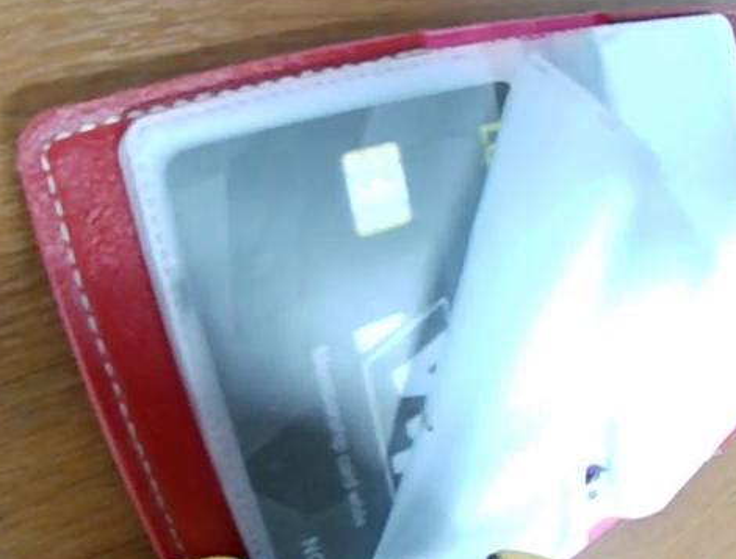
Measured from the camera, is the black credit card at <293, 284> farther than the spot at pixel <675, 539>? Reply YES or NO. NO
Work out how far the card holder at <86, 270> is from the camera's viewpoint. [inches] 2.9 inches
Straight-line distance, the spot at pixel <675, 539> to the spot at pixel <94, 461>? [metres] 0.135 metres
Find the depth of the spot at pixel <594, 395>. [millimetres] 110 millimetres
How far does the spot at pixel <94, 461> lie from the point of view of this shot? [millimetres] 81 millimetres
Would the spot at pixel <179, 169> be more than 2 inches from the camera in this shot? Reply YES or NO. YES
